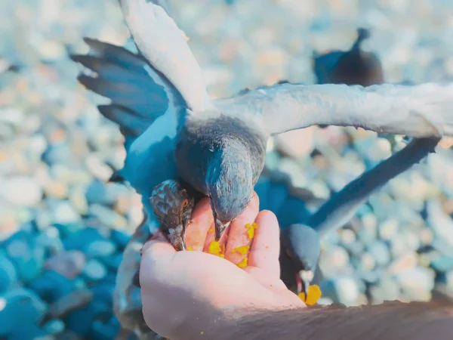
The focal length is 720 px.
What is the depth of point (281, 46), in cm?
146.4
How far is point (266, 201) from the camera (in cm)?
130.0
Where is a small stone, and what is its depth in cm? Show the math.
Position in the image: (70, 303)
Endpoints: (49, 313), (92, 292)
Apparent span = sqrt((92 - 49)^2 + (313 - 292)^2) = 48 px
Real span ≈ 7.5 cm
Distance = focal length * real span / apparent span = 720 * 7.5 / 48 = 112.5 cm
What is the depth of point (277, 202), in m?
1.304
